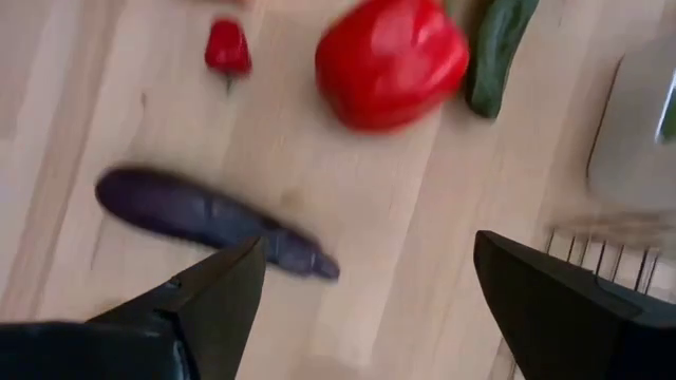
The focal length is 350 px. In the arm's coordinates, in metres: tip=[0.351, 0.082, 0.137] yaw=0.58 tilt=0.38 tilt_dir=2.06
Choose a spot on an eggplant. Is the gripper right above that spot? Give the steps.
Eggplant: pixel (155, 200)
Where the gripper would land: (345, 217)
Gap right in the image ≈ -0.115 m
Gap up in the image ≈ 0.013 m
Image right, in the arm's axes = (cos(yaw), sin(yaw)) = (cos(0.58), sin(0.58)) = (0.836, 0.548)
Image up, in the arm's axes = (-sin(yaw), cos(yaw)) = (-0.548, 0.836)
Move = gap right * image right + gap up * image up = -0.115 * (0.836, 0.548) + 0.013 * (-0.548, 0.836) = (-0.103, -0.052) m
Target = tip + move = (0.351, 0.082) + (-0.103, -0.052) = (0.248, 0.030) m
Length of the move = sqrt((-0.103)^2 + (-0.052)^2) = 0.115 m
Lined up (within 0.02 m)? 0.115 >= 0.02, so no
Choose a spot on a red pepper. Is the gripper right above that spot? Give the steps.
Red pepper: pixel (393, 52)
Where the gripper would land: (345, 217)
Gap right in the image ≈ 0.021 m
Gap up in the image ≈ 0.091 m
Image right, in the arm's axes = (cos(yaw), sin(yaw)) = (cos(0.58), sin(0.58)) = (0.836, 0.548)
Image up, in the arm's axes = (-sin(yaw), cos(yaw)) = (-0.548, 0.836)
Move = gap right * image right + gap up * image up = 0.021 * (0.836, 0.548) + 0.091 * (-0.548, 0.836) = (-0.032, 0.088) m
Target = tip + move = (0.351, 0.082) + (-0.032, 0.088) = (0.319, 0.170) m
Length of the move = sqrt((-0.032)^2 + 0.088^2) = 0.094 m
Lined up (within 0.02 m)? 0.094 >= 0.02, so no
